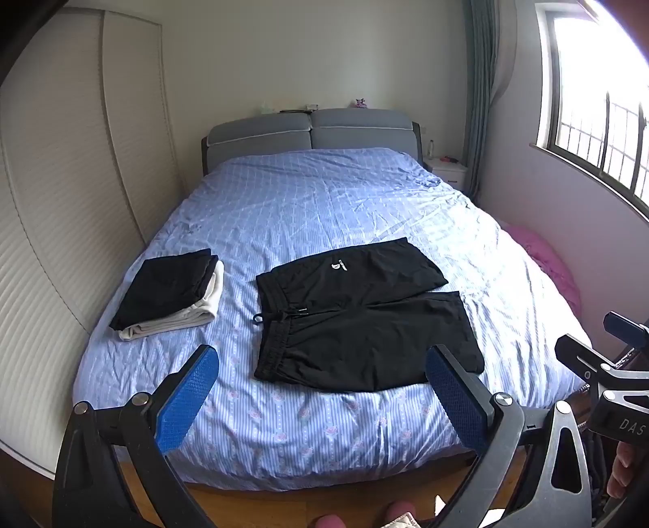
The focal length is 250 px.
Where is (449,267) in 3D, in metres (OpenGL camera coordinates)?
(0.419, 0.031, -0.751)

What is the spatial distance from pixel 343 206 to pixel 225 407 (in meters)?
0.932

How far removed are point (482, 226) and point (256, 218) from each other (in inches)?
40.73

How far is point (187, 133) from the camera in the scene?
1.894 meters

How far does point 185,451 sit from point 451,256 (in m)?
0.970

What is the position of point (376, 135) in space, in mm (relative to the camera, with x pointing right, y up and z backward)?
(444, 1166, -1794)

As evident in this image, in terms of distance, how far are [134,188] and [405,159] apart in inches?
83.35

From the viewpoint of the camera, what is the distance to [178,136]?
1901mm

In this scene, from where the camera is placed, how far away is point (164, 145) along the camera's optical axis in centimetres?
178.7

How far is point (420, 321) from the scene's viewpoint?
23.05 inches

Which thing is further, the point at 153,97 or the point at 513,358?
the point at 153,97

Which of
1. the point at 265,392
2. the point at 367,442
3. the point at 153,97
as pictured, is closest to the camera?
the point at 367,442

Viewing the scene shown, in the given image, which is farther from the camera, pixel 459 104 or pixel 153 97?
pixel 459 104

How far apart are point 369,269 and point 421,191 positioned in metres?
0.803

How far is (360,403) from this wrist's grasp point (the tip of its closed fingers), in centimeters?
39.1

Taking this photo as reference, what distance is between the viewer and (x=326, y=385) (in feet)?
1.536

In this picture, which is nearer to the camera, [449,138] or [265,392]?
[265,392]

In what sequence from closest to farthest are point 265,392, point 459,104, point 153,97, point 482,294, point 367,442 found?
point 367,442, point 265,392, point 482,294, point 153,97, point 459,104

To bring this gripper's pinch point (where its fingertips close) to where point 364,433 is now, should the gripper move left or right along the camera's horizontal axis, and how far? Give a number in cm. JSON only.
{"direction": "right", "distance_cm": 8.1}

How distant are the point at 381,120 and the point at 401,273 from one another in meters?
1.715

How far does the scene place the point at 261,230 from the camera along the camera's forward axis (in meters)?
0.966

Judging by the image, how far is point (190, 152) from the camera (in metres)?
2.025

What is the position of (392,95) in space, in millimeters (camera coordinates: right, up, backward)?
(655, 1708, -1829)

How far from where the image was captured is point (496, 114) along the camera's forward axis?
145.0cm

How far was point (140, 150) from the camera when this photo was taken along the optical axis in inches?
56.63

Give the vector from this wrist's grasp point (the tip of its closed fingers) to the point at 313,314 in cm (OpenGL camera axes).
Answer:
(-2.2, -5.7, -47.6)

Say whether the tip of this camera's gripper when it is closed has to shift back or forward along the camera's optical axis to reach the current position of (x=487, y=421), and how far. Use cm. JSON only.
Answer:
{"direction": "back", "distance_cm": 7.3}
